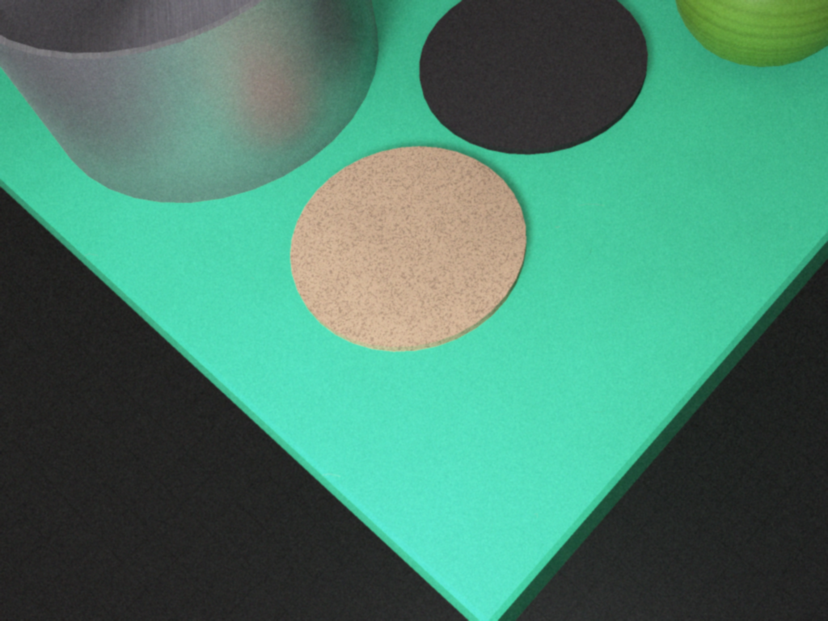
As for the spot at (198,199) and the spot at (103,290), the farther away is the spot at (103,290).
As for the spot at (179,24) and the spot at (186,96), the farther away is the spot at (179,24).
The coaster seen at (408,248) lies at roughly 41.5 cm from the camera.
